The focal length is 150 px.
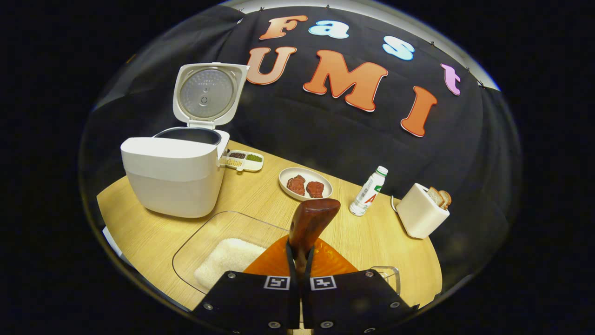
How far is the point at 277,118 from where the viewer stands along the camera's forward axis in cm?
75.3

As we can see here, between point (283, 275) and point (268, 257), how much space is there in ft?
0.08

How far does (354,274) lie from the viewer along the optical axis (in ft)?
0.20

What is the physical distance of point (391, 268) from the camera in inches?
10.08

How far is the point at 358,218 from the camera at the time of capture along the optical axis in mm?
453

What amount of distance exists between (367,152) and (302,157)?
0.35m

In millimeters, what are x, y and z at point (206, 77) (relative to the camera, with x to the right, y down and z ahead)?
(-268, -308, 282)

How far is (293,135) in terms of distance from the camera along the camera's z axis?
77.5 cm

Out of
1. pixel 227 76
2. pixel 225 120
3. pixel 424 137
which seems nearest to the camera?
pixel 227 76

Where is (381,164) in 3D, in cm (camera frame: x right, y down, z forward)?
(44.4, -3.5, 71.1)

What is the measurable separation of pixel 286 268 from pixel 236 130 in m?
0.94

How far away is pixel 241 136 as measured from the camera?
0.86 m

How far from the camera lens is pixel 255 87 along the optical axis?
0.70 meters

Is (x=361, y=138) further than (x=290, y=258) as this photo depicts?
Yes

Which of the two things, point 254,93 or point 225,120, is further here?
point 254,93

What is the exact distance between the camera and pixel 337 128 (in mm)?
699

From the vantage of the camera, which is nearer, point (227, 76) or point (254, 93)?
point (227, 76)

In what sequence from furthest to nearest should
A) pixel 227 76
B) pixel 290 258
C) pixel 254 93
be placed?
pixel 254 93
pixel 227 76
pixel 290 258

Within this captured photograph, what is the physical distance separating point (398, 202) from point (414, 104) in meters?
0.59

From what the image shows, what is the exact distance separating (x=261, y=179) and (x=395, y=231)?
1.797 feet

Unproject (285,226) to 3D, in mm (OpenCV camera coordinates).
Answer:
(-36, 164, 357)

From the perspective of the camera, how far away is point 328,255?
97mm

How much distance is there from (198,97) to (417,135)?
0.97 m
